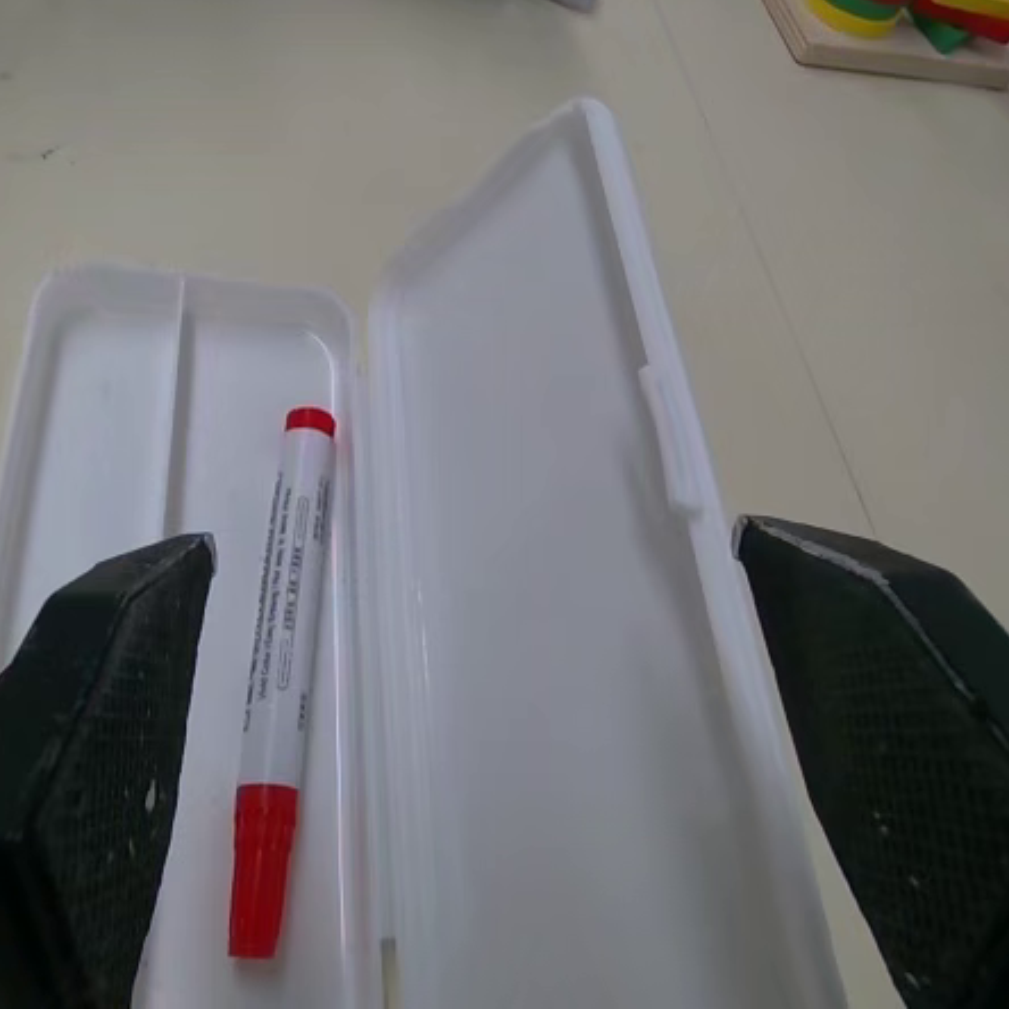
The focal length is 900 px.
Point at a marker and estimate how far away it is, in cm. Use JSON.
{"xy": [276, 714], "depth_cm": 19.7}
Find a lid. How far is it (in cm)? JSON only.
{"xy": [589, 814], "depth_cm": 14.8}
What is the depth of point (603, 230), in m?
0.18
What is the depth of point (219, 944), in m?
0.18
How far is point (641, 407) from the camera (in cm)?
15.6
